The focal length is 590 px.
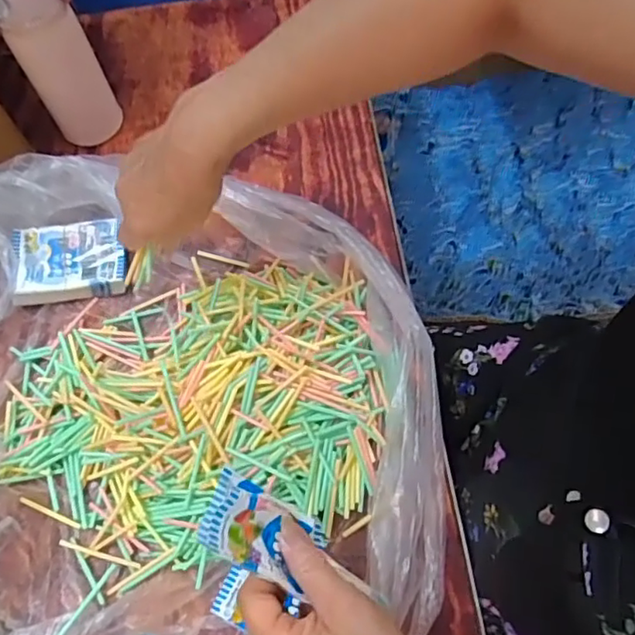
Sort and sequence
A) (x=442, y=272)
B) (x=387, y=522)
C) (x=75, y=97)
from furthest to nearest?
(x=442, y=272)
(x=75, y=97)
(x=387, y=522)

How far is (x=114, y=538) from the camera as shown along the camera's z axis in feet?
1.515

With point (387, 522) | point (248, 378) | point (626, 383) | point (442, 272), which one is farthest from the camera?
point (442, 272)

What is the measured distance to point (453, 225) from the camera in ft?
2.900

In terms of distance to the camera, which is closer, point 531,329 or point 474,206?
point 531,329

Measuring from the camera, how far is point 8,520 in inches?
18.35

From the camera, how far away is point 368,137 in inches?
24.63

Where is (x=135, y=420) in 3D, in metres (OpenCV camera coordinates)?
(-0.148, 0.083, 0.475)

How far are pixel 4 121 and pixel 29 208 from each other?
112 mm

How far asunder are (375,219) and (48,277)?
31.9cm

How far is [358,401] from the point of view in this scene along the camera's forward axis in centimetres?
48.7

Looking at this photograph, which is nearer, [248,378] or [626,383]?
[626,383]

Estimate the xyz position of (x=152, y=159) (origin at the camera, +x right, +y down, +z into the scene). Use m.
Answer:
(-0.110, -0.105, 0.390)

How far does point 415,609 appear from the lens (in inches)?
17.01

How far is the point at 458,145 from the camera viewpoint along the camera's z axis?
3.122 feet

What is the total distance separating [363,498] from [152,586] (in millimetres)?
176

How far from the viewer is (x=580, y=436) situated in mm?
331

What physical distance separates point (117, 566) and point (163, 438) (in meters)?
0.106

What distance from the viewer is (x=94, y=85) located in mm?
604

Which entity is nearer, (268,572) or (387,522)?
(268,572)

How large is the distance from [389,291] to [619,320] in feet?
0.644

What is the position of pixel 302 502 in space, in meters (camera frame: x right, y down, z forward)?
(-0.012, 0.147, 0.464)

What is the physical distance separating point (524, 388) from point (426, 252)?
42.8cm
